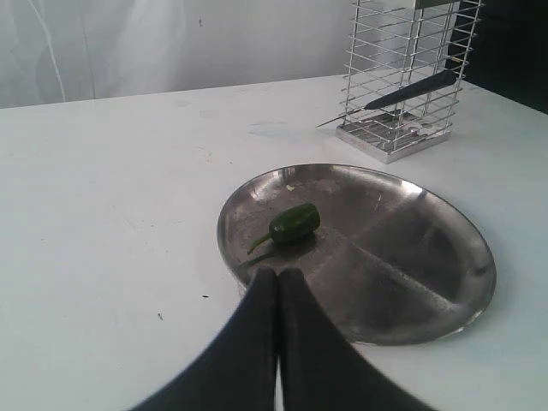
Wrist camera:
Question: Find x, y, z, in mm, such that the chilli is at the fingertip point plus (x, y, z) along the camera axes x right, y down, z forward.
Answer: (17, 3, 272)

